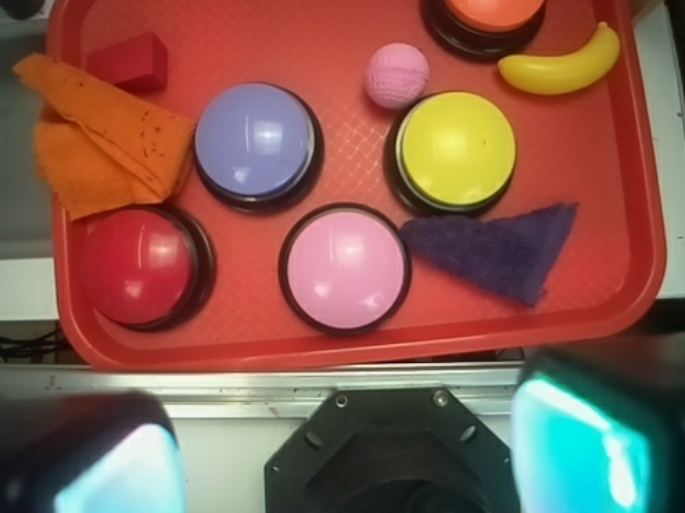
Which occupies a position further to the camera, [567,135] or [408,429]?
[567,135]

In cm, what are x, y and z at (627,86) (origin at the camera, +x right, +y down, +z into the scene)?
(19.8, -11.8, 30.2)

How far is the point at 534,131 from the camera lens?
1.024ft

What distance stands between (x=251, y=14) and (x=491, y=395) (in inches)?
12.23

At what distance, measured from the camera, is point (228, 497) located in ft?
0.97

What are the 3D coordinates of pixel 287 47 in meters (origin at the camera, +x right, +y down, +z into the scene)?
(-0.039, -0.147, 0.319)

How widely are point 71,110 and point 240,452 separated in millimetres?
242

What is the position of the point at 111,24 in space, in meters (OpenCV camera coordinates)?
(-0.168, -0.168, 0.321)

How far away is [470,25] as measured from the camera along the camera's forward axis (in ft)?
0.95

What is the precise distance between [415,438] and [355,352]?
65 millimetres

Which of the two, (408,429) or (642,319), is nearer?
(408,429)

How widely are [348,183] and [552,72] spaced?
0.499ft

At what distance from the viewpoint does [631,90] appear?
0.984ft

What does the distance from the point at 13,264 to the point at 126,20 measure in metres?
0.19

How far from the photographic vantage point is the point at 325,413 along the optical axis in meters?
0.27

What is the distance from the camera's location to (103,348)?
0.30 meters

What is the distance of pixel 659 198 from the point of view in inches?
11.70

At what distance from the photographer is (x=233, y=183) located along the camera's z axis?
28.2 centimetres

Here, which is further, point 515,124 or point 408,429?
point 515,124

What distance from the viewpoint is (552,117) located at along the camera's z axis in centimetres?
31.3

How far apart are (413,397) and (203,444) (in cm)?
14.1
